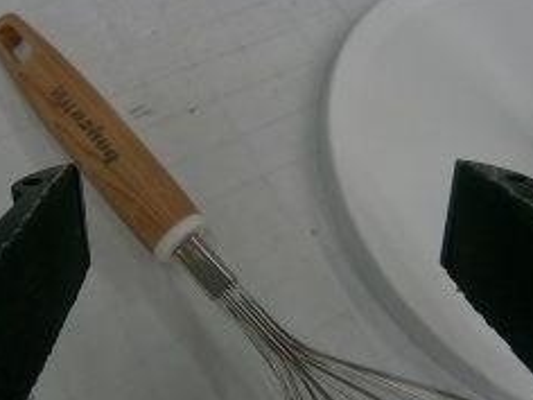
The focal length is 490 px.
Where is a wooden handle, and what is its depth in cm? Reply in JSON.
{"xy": [138, 188], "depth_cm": 15.7}
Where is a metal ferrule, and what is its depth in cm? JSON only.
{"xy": [199, 258], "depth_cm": 15.5}
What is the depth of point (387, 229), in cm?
16.9
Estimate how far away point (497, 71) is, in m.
0.21
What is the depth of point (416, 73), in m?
0.20
